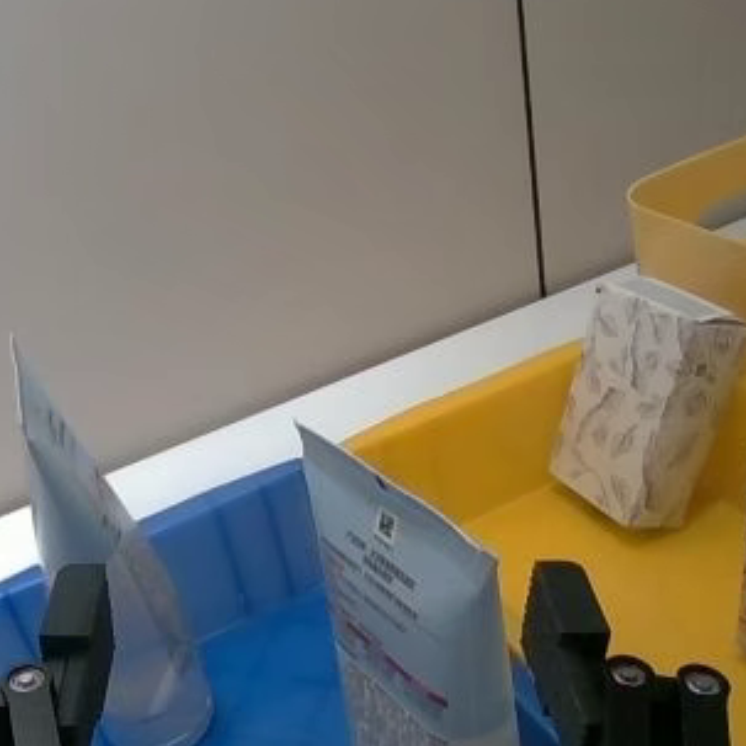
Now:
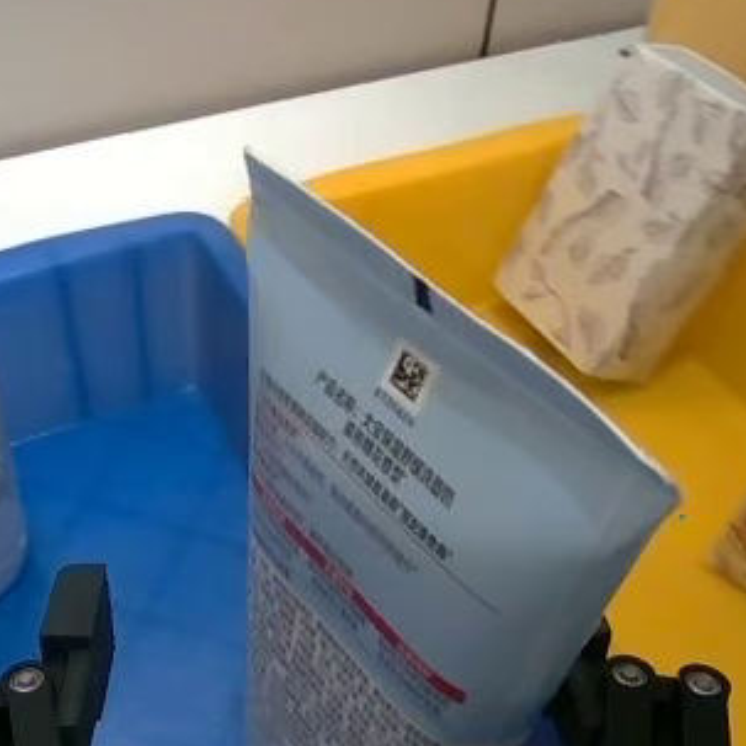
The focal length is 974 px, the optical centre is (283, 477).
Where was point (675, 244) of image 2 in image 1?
[661, 417]
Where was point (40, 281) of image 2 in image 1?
[204, 520]
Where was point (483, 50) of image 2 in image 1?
[543, 292]
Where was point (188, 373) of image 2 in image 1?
[319, 572]
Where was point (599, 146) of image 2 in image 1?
[596, 357]
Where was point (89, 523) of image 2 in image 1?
[256, 687]
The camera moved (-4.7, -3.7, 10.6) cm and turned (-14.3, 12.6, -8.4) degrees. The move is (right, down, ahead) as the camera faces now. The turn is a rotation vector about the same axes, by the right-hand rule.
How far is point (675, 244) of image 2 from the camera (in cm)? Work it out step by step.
Match in image 1: (661, 417)
Lens distortion: small
With the camera's turn undone = (661, 417) rotated by (14.3, -12.6, 8.4) degrees = (462, 216)
Shift in x = 462 - 675 = -213 px
Pixels from centre = 462 - 283 = 179 px
Depth = (focal length * move right - pixels from centre * move ahead) / shift = (974 * (-4.7) - 179 * 10.6) / (-213) = (-4577.8 - 1897.4) / (-213) = -6475.2 / (-213) = 30.4 cm
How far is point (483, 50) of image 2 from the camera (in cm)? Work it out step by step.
Match in image 1: (543, 292)
Lens distortion: small
With the camera's turn undone = (543, 292) rotated by (14.3, -12.6, 8.4) degrees = (377, 62)
Shift in x = 377 - 483 = -106 px
Pixels from centre = 377 - 283 = 94 px
Depth = (focal length * move right - pixels from centre * move ahead) / shift = (974 * (-4.7) - 94 * 10.6) / (-106) = (-4577.8 - 996.4) / (-106) = -5574.2 / (-106) = 52.6 cm
